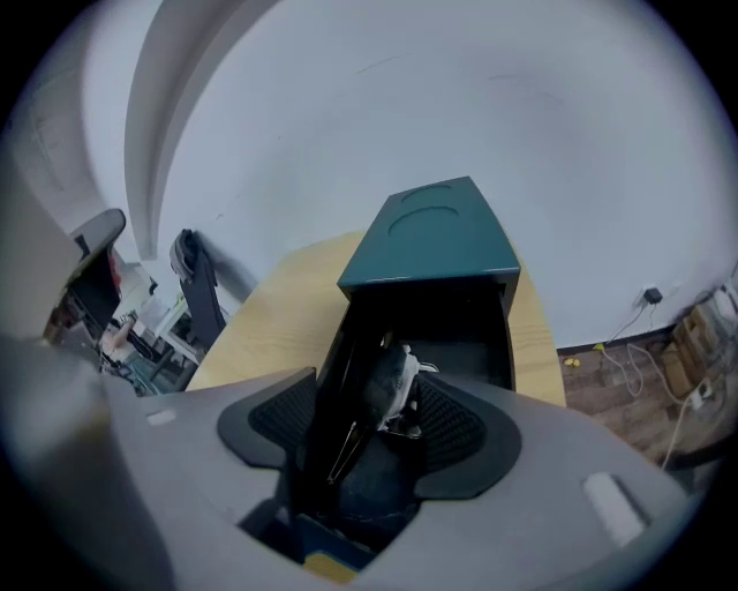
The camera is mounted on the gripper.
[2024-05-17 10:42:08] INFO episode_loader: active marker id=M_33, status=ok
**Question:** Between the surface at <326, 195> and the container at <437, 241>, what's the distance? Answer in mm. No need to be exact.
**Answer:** 344

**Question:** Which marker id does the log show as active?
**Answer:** The active marker id is M_33.

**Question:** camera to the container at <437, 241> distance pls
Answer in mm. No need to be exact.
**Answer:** 151

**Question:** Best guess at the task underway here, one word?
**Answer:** Tidying

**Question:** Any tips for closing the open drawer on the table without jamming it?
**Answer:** Make sure nothing sticks up above the rim, then push the middle of its front straight in.

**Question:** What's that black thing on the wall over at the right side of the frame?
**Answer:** It's a black plug or adapter in a wall outlet, with a cable hanging from it.

